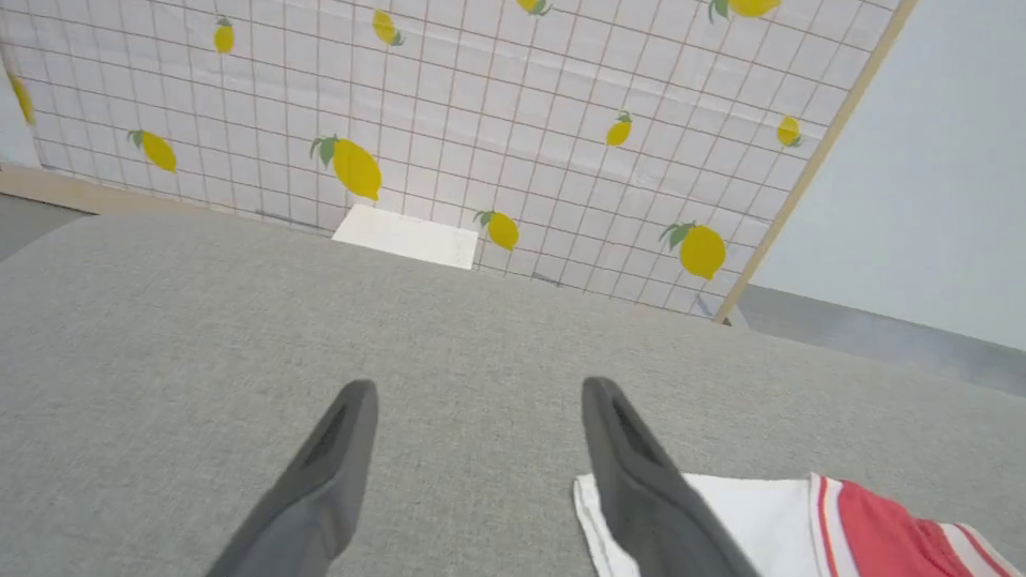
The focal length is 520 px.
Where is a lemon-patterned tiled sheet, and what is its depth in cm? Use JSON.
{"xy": [591, 124], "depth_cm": 76.5}
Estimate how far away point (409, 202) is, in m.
0.871
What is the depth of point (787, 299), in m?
1.142
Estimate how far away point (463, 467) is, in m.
0.246
